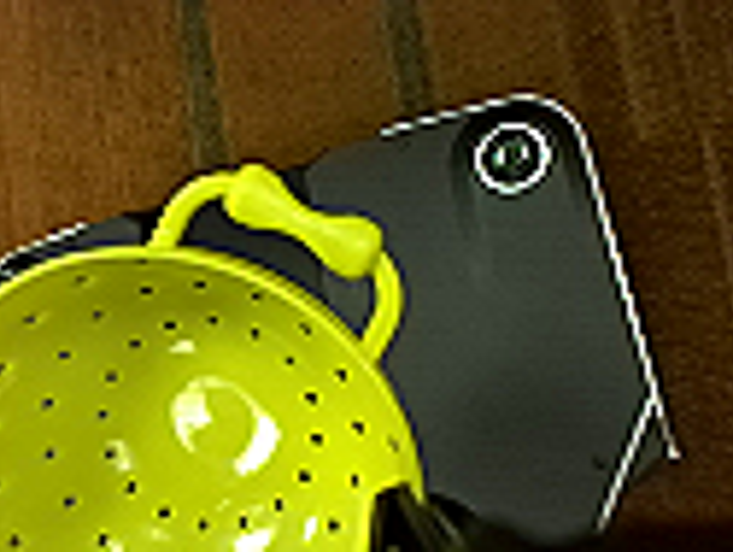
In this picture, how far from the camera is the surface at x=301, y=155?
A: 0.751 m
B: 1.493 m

A: 0.751 m

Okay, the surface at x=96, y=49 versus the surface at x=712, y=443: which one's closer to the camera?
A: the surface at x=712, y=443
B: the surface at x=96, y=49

A: the surface at x=712, y=443

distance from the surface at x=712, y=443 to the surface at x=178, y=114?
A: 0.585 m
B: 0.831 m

B: 0.831 m

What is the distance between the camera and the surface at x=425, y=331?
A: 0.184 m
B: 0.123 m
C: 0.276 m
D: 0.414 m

D: 0.414 m

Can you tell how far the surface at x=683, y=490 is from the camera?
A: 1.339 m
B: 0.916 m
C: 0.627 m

C: 0.627 m

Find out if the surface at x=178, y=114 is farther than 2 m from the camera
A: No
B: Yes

A: No

